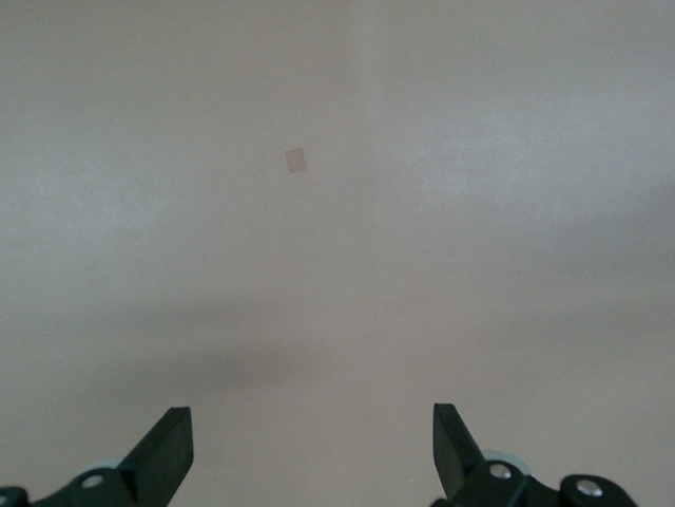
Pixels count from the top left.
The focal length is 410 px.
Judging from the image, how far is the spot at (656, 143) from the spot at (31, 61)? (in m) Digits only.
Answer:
0.818
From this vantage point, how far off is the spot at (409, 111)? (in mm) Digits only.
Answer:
529
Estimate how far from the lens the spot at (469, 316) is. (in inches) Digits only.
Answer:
21.9
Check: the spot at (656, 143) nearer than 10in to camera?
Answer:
no
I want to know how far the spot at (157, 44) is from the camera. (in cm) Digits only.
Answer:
51.9
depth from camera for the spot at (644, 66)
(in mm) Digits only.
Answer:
523
